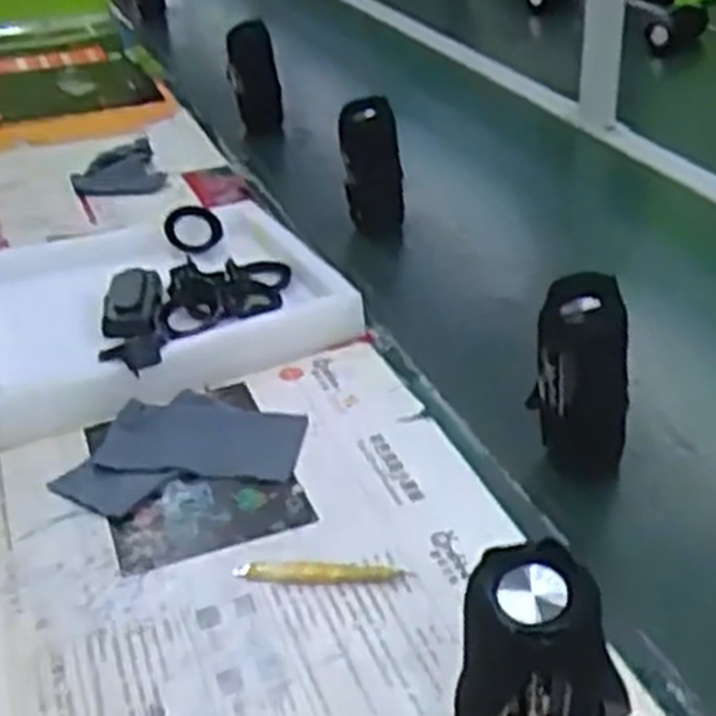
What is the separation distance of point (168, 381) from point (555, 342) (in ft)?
1.124

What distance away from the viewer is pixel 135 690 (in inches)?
24.73

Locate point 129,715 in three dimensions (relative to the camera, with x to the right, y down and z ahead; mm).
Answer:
(-138, 215, 615)

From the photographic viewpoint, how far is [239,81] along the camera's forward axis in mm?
1575

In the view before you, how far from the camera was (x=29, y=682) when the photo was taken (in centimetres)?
64.4

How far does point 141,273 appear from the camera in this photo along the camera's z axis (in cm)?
104.2

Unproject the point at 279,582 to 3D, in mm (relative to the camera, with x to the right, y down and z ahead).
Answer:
(-54, 154, 698)

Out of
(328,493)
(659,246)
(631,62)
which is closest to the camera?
(328,493)

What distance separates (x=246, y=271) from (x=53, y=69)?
107.1cm

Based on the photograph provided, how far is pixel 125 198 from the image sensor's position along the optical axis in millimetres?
1328

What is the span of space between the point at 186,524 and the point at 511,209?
2.460 feet

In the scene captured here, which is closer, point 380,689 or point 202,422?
point 380,689

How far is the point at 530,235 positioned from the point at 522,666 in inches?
35.96

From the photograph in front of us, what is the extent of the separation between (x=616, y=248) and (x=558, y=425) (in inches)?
22.40

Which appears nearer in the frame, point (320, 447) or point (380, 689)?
point (380, 689)

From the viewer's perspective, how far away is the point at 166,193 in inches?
53.28

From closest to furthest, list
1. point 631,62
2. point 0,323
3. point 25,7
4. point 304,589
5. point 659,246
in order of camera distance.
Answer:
point 304,589
point 0,323
point 659,246
point 631,62
point 25,7

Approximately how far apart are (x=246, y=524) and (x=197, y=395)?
0.564 feet

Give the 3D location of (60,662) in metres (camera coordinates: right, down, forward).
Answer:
(-0.190, 0.195, 0.655)

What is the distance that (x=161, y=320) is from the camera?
38.84 inches

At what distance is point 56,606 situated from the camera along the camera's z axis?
70.1cm

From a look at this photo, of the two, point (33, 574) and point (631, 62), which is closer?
point (33, 574)

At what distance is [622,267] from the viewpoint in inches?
50.10
